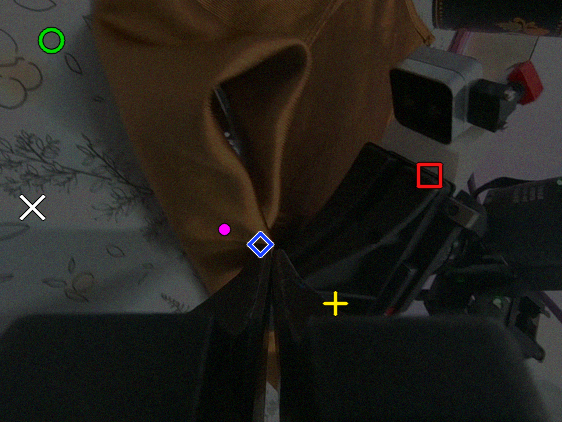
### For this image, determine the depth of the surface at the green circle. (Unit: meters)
Around 0.085 meters.

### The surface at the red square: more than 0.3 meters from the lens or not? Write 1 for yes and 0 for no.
0

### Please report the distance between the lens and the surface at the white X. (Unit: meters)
Somewhere near 0.094 meters.

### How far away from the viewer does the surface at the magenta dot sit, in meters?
The surface at the magenta dot sits about 0.126 meters away.

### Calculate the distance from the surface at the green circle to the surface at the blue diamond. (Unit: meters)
Best guess: 0.091 meters.

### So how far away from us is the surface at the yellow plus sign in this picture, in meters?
About 0.207 meters.

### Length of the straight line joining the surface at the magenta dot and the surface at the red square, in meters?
Roughly 0.124 meters.

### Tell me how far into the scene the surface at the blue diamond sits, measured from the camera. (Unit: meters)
Somewhere near 0.136 meters.

